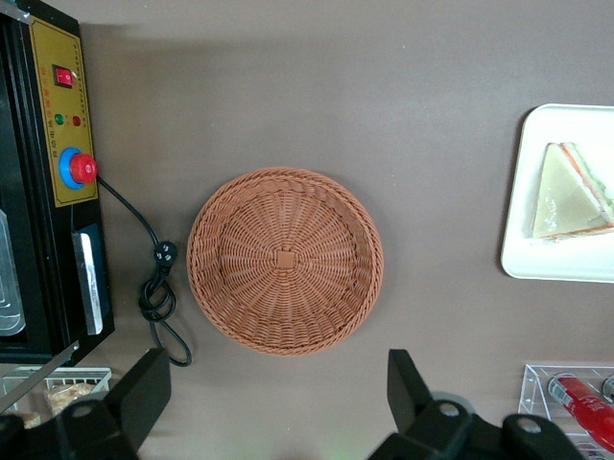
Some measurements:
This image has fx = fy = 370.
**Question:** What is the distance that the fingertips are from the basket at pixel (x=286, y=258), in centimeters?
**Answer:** Distance is 42.5 centimeters.

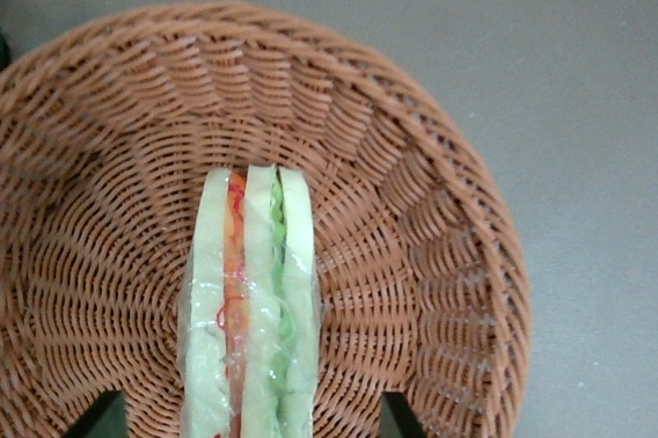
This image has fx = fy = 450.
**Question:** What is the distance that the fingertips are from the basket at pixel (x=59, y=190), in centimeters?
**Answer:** Distance is 16.4 centimeters.

